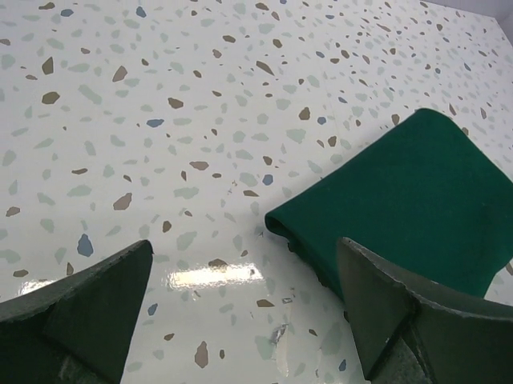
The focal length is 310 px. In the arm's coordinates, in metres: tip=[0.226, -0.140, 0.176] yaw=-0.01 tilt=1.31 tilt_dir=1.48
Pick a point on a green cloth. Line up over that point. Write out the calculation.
Green cloth: at (421, 198)
Spot straight below the gripper: (203, 297)
Gap right in the picture ≈ 0.226 m
Gap up in the picture ≈ 0.105 m
Picture right, in the arm's axes = (cos(yaw), sin(yaw)) = (cos(-0.01), sin(-0.01)) = (1.000, -0.010)
Picture up, in the arm's axes = (-sin(yaw), cos(yaw)) = (0.010, 1.000)
Move = gap right × picture right + gap up × picture up = 0.226 × (1.000, -0.010) + 0.105 × (0.010, 1.000) = (0.227, 0.103) m
Goal = tip + move = (0.226, -0.140) + (0.227, 0.103) = (0.453, -0.037) m
Distance to move = √(0.227² + 0.103²) = 0.249 m
Lined up before the move (within 0.02 m)? 0.249 ≥ 0.02, so no
